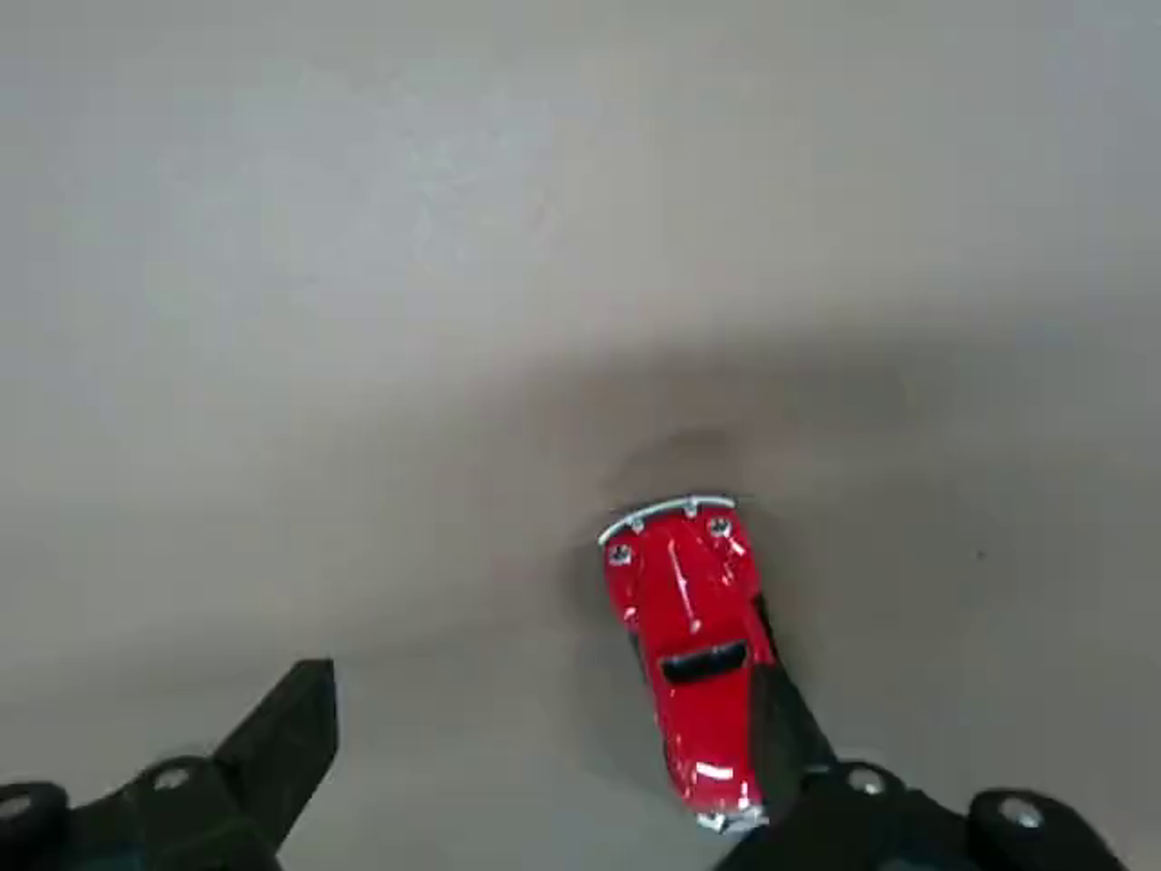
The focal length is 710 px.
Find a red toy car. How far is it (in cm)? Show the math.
Pixel: (679, 561)
Edges: (649, 683), (771, 642)
Span in the image = √((771 − 649)² + (683 − 642)²) = 129 px
Real span ≈ 3.8 cm
Depth = focal length × real span ÷ span in the image = 710 × 3.8 ÷ 129 = 20.9 cm
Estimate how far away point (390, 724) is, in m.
0.250
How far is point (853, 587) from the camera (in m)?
0.229
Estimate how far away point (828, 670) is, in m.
0.236
